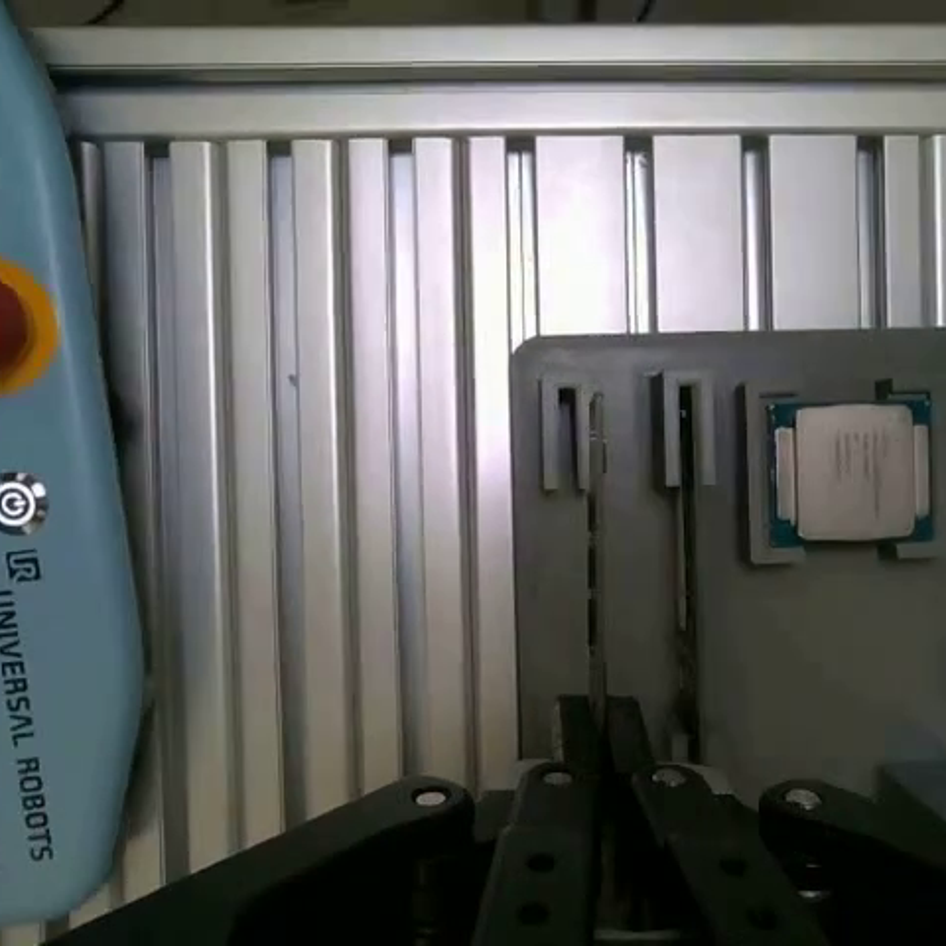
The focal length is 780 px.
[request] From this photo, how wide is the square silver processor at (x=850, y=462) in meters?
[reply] 0.05
